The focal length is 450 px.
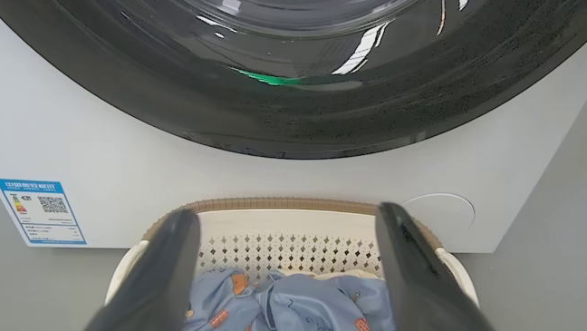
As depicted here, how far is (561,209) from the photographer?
65.8cm

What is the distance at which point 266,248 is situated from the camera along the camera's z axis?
1.582 ft

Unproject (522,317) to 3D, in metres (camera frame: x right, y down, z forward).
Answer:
(0.265, 0.177, 0.524)

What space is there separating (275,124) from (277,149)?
0.086 ft

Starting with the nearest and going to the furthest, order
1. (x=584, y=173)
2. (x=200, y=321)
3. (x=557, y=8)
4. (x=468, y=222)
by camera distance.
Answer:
(x=557, y=8)
(x=200, y=321)
(x=468, y=222)
(x=584, y=173)

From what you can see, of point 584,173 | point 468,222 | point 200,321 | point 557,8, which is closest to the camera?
point 557,8

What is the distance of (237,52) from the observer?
33.9 cm

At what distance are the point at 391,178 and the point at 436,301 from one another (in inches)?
15.50

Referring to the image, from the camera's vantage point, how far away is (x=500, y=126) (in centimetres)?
42.1

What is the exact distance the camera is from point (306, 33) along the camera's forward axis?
354 millimetres

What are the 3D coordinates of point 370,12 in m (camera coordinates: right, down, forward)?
(0.061, -0.121, 0.349)

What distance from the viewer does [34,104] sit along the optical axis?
0.385 metres

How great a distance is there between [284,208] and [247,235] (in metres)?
0.049

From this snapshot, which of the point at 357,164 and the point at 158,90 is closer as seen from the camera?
the point at 158,90

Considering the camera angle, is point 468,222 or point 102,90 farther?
point 468,222

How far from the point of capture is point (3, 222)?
0.570 meters

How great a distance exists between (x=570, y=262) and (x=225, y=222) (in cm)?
45.6

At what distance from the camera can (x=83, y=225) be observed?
50.1 centimetres

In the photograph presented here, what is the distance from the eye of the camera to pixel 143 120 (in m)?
0.364

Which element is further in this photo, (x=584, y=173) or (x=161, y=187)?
(x=584, y=173)

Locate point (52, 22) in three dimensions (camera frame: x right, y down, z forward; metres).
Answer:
(-0.167, -0.099, 0.306)

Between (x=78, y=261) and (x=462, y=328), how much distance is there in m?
0.549

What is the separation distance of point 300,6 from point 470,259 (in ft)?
1.311
